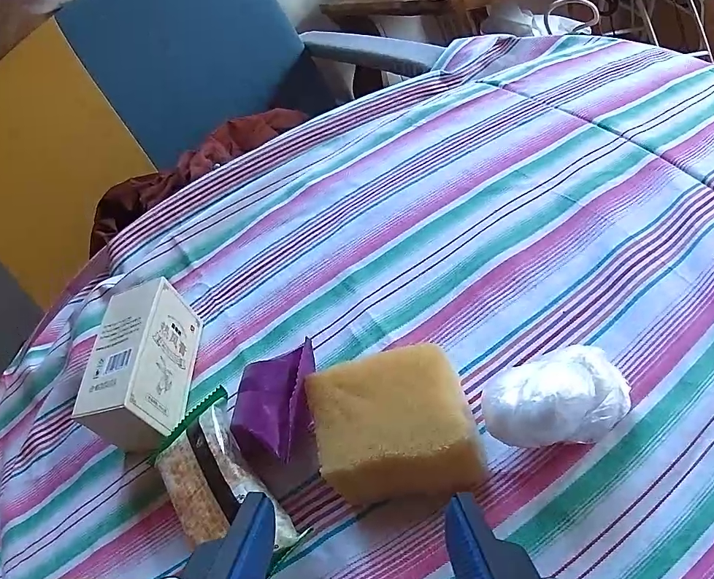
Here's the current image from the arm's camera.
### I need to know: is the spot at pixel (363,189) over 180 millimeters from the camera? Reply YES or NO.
YES

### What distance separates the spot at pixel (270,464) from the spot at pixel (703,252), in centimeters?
27.5 centimeters

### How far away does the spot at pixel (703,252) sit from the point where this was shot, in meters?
0.207 meters

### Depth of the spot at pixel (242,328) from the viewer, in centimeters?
28.9 centimeters

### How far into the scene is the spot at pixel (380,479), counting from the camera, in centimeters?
16.4 centimeters

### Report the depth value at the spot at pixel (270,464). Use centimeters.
21.3 centimeters

